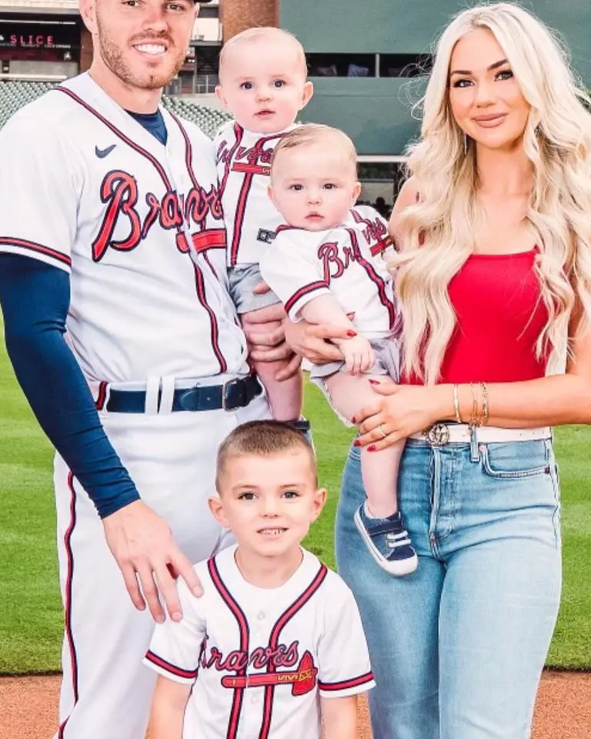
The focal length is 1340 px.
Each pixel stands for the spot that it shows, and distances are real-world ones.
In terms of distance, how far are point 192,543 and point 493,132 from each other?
118 cm

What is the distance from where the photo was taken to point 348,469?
322 cm

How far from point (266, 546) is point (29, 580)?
4.21 m

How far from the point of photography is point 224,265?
3327mm

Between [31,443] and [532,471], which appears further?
[31,443]

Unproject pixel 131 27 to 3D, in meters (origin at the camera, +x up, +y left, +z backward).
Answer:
(0.79, 0.38, -3.08)

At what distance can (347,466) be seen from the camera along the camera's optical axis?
3253 mm

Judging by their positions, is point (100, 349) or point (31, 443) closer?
point (100, 349)

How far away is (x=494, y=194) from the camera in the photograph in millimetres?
3136

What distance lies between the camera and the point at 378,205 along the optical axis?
4669 cm

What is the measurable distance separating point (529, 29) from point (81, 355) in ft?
4.16

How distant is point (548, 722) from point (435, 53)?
9.46 ft

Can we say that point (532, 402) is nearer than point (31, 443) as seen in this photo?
Yes

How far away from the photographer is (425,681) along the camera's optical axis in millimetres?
3052

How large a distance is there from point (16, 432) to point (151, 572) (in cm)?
762

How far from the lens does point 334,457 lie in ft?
30.9

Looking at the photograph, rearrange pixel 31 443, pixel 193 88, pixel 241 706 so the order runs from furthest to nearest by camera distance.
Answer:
pixel 193 88 → pixel 31 443 → pixel 241 706

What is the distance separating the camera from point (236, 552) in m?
2.91

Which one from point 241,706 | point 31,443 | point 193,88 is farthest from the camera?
point 193,88

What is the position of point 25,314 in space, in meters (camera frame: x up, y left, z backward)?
(0.12, 0.57, -2.82)

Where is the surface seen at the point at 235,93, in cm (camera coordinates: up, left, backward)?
(76, 16, -368)

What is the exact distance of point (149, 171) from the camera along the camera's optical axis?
3.11 meters

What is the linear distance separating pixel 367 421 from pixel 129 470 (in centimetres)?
57
